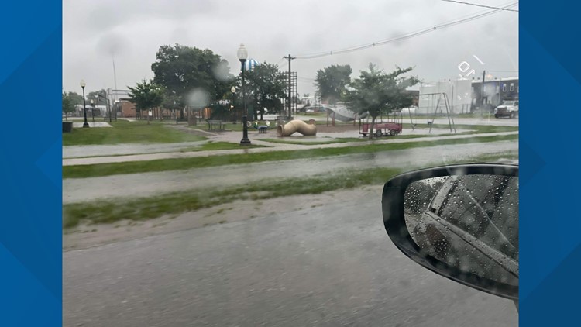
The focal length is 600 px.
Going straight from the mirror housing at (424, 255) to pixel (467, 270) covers 5.5 centimeters.
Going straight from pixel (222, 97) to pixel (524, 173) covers 46.9 centimeters.
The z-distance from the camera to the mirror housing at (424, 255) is 72.5 centimeters.
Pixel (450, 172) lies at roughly 71.4 centimeters from the camera.
